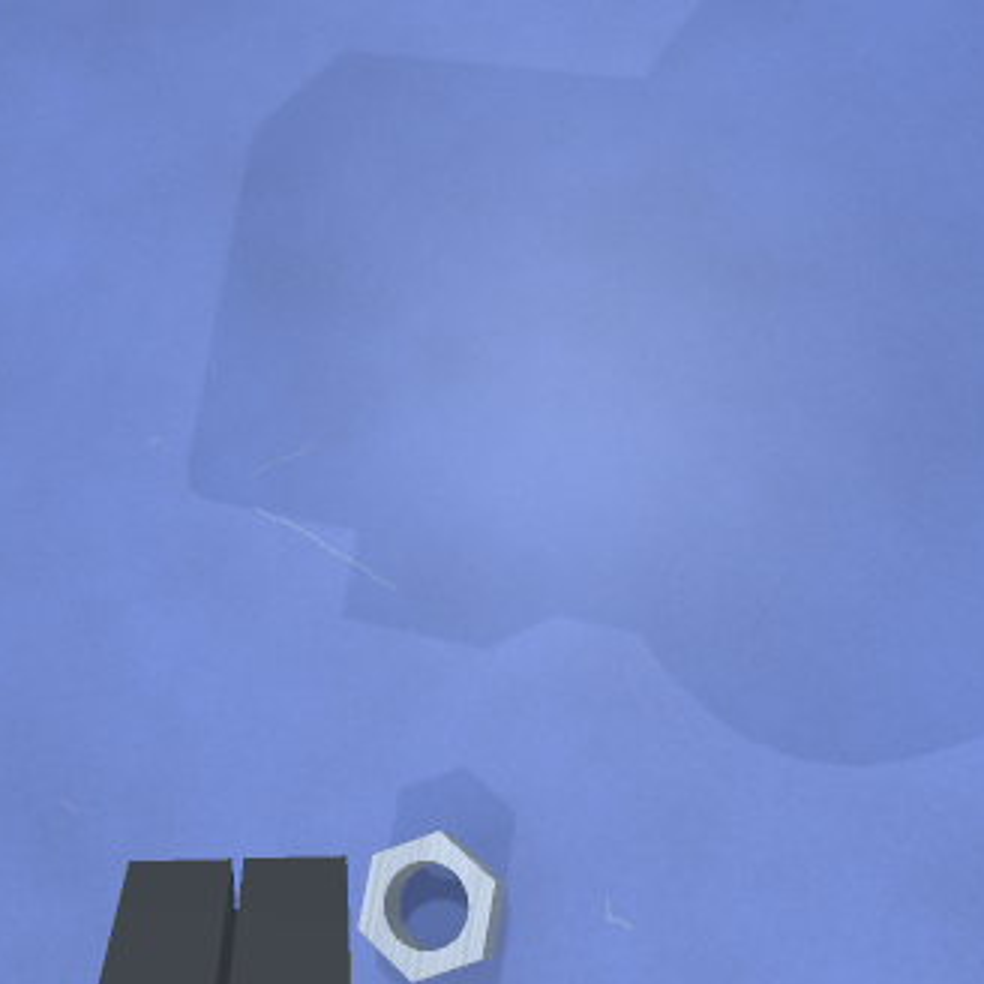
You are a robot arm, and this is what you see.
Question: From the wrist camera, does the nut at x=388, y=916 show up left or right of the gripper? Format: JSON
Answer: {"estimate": "right"}

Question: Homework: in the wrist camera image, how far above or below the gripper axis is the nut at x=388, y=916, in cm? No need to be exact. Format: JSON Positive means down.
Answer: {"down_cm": 2}

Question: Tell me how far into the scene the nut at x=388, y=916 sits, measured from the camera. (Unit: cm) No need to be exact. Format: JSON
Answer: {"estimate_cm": 16}

